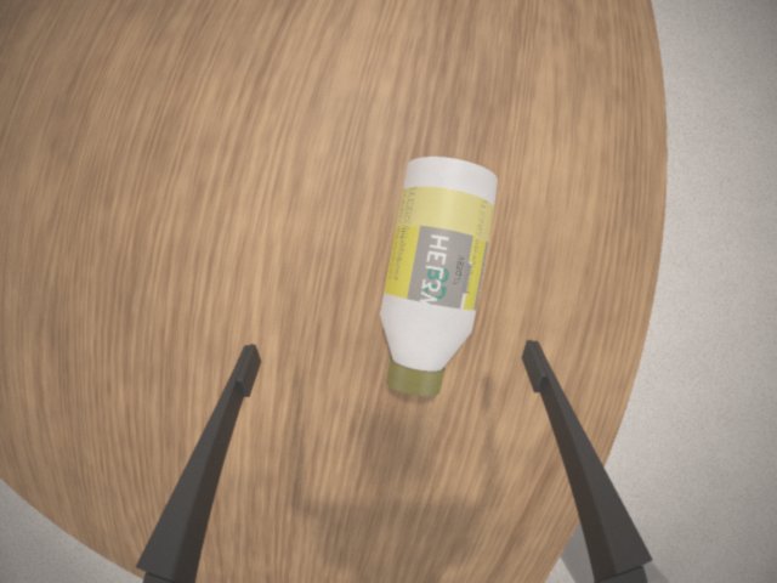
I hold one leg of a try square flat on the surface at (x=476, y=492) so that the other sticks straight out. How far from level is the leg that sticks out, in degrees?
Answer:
90°
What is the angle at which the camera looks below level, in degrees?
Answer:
87°
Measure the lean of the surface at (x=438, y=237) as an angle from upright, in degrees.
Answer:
80°
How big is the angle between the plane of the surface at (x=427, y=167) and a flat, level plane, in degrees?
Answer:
38°
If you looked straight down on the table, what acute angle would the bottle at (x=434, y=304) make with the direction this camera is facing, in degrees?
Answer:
12°
